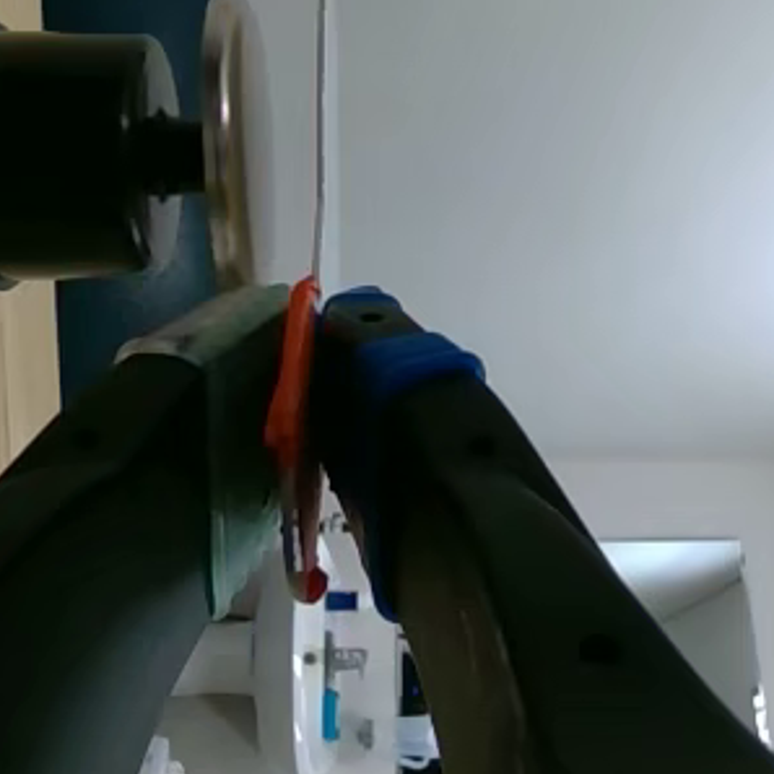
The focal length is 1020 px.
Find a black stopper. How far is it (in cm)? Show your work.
Pixel: (71, 159)
Edge pixels: (61, 35), (85, 272)
Size in the image = √((85 − 61)² + (272 − 35)²) = 238 px
Physical size ≈ 3.4 cm
Depth = focal length × physical size / size in the image = 1020 × 3.4 / 238 = 14.6 cm
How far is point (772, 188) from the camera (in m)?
1.537
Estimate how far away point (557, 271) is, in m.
1.747
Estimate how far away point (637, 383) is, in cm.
214.2
